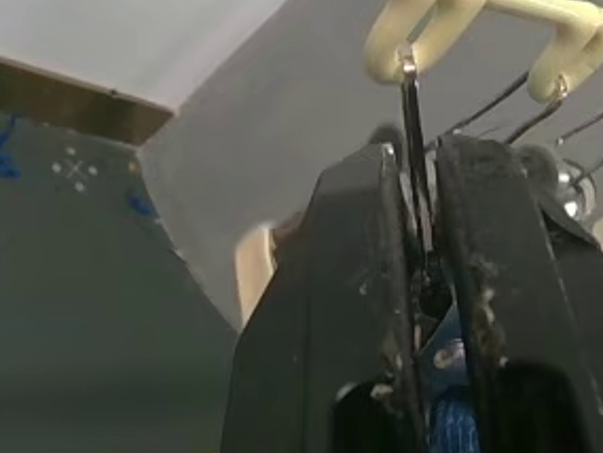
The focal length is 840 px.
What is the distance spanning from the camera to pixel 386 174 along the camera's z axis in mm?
91

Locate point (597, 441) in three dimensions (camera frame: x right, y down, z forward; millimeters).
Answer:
(21, 15, 59)

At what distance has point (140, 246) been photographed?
1.204 metres

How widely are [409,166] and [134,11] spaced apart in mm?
983

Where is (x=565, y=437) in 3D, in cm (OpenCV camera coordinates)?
(1.9, 1.5, 6.1)

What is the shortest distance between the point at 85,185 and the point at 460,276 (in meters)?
1.143

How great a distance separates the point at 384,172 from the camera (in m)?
0.091

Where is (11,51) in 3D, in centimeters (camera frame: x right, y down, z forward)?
(-35.6, -21.7, 104.4)

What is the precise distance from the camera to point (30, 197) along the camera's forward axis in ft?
3.565

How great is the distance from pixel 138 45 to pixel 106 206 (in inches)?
9.23

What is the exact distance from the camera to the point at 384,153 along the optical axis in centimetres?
9.5

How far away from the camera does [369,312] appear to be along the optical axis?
2.77 inches

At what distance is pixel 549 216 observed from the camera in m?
0.079

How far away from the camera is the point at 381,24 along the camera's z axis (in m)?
0.112

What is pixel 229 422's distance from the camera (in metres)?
0.069

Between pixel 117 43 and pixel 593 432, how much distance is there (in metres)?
1.074
